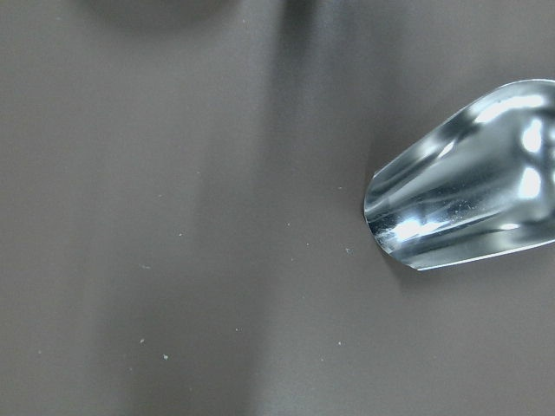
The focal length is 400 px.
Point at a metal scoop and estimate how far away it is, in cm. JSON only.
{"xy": [466, 195], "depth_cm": 26.2}
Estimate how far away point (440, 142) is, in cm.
26.6
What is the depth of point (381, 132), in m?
0.280
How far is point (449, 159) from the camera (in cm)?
26.4
